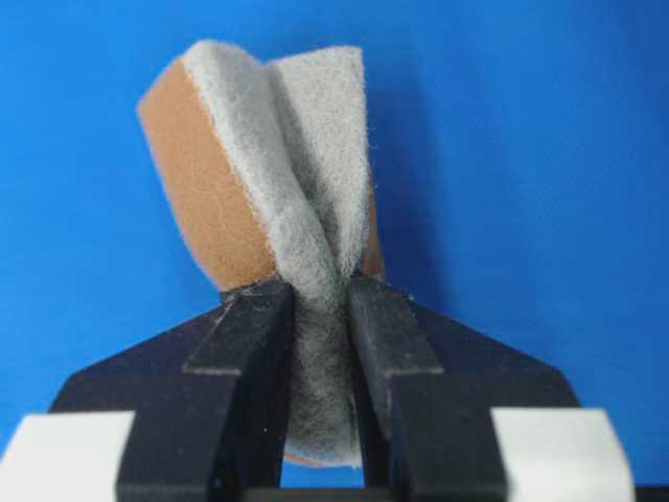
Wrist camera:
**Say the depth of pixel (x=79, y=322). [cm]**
18.7

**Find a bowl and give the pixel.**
Not visible

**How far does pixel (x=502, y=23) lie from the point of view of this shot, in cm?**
20.5

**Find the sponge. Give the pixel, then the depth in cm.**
(x=273, y=157), 15.8 centimeters

